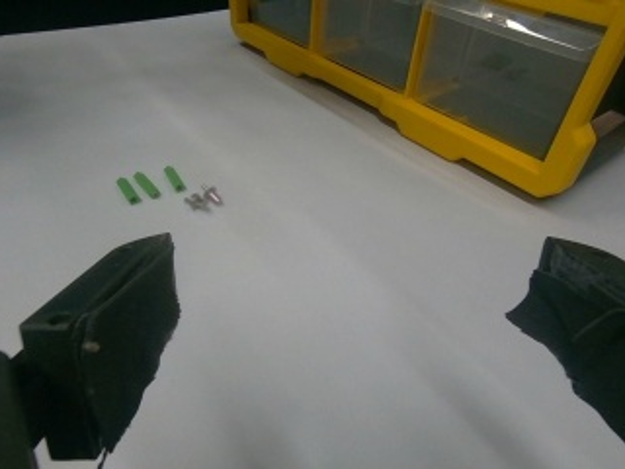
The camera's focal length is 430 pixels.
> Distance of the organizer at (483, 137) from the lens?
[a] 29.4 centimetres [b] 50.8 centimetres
a
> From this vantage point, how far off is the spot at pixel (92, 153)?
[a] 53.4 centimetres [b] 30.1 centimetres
b
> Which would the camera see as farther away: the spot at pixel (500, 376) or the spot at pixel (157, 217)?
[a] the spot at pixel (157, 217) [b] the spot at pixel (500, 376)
a
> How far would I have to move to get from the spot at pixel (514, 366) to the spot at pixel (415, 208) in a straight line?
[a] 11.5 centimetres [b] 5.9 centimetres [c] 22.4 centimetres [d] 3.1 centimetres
a
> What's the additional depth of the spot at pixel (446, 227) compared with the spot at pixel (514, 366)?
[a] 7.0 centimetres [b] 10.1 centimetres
a
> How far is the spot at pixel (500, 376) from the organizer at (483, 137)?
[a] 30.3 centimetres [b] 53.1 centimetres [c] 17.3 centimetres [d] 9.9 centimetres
c
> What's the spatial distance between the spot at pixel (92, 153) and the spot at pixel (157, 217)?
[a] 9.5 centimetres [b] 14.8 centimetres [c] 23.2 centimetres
a
